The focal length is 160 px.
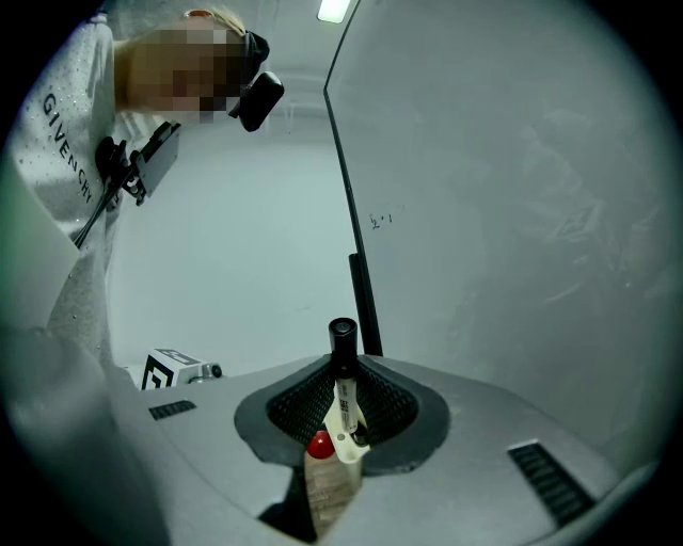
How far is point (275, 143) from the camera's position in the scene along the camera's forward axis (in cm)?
131.4

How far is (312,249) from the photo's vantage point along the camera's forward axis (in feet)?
4.332

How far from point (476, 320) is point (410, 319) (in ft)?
0.252

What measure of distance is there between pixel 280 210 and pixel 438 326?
4.639 ft

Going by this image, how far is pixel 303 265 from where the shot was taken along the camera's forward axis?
127.9cm

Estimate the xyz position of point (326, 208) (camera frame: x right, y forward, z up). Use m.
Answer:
(-0.149, 1.401, 0.579)

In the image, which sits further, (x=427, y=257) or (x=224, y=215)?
(x=224, y=215)

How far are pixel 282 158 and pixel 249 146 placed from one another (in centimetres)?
37.6

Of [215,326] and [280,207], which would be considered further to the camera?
[280,207]

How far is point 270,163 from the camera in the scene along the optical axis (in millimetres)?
1276

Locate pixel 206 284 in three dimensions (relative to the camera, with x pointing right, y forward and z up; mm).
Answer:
(-1030, 1009, -92)

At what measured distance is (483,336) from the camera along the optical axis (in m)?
0.092

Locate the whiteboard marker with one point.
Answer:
[343, 395]

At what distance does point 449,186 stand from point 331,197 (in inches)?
57.94

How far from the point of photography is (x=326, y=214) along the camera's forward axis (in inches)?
54.88

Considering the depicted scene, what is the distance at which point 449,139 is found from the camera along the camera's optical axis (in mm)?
95

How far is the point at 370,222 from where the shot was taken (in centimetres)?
23.0

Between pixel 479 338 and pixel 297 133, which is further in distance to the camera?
pixel 297 133
